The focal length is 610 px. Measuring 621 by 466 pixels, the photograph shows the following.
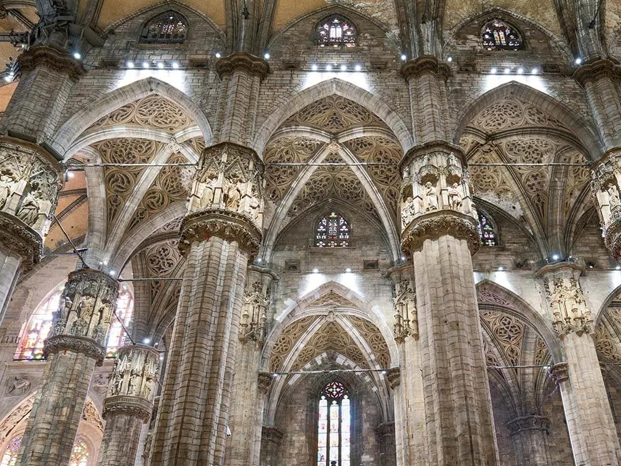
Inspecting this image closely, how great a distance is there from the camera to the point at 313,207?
22.4m

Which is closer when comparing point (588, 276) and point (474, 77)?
point (474, 77)

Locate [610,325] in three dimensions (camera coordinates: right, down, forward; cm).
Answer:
(1162, 360, 2315)

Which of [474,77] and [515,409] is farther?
[515,409]

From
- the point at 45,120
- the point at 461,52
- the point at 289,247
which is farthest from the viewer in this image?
the point at 289,247

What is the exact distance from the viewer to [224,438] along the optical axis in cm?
1092

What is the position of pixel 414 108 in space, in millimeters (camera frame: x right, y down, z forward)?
(2545, -3055, 14811)

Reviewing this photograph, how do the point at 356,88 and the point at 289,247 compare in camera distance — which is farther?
the point at 289,247

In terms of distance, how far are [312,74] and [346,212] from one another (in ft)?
23.3

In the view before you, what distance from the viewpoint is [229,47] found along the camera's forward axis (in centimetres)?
1653

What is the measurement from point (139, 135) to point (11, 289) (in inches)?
250

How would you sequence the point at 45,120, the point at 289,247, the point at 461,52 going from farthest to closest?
the point at 289,247
the point at 461,52
the point at 45,120

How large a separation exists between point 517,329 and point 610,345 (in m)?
3.83

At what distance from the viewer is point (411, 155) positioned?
13.8 m

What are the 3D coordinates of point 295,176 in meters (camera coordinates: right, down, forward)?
(-0.49, -1.89, 20.48)

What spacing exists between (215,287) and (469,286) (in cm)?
492

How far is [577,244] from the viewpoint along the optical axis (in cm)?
2051

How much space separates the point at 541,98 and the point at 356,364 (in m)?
14.1

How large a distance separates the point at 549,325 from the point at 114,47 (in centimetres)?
1523

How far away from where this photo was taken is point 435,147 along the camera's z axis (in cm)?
1356

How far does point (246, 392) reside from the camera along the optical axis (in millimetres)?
16549

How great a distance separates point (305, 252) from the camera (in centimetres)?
2158

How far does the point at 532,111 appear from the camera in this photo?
17246mm
